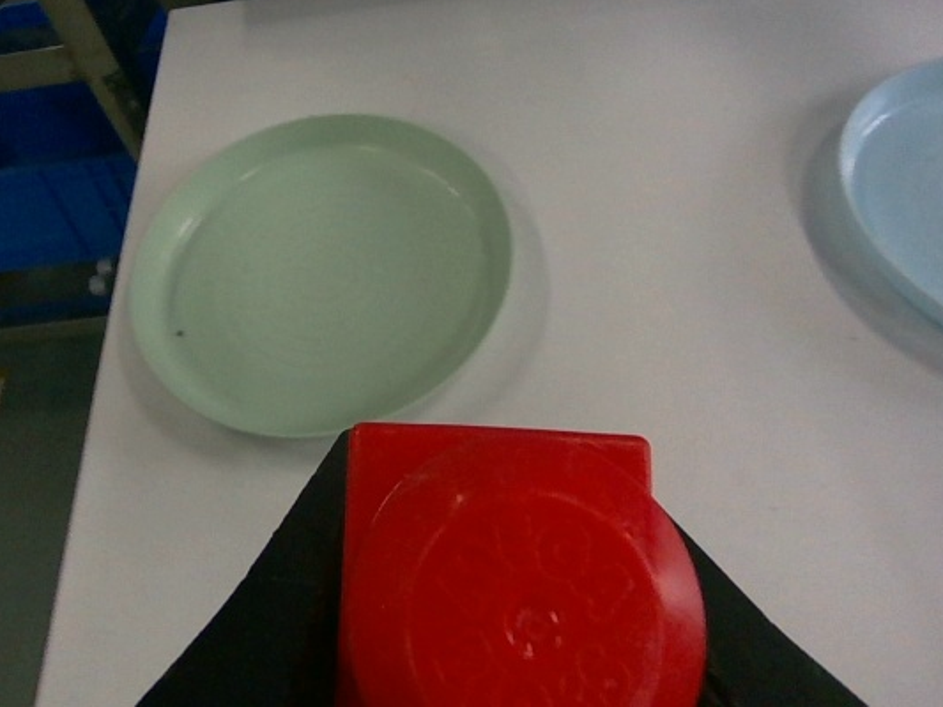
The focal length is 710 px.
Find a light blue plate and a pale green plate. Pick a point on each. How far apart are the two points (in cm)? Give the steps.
Light blue plate: at (897, 140), depth: about 35.0 cm
Pale green plate: at (321, 274), depth: about 34.3 cm
Gap across the image: about 29.5 cm
Depth gap = 35.0 - 34.3 = 0.7 cm
Distance = sqrt(gap across the image^2 + depth gap^2) = sqrt(29.5^2 + 0.7^2) = 29.5 cm
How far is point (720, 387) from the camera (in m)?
0.296
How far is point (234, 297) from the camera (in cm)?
34.2
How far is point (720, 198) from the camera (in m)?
0.347
